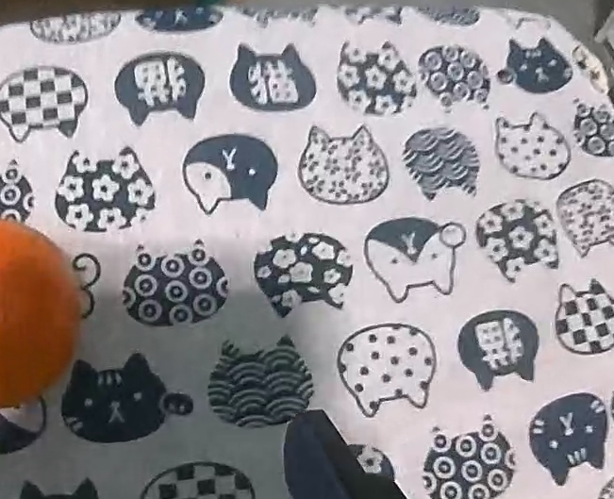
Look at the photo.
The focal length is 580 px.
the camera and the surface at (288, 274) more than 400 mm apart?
No
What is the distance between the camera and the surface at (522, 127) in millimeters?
283
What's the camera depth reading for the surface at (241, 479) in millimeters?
202
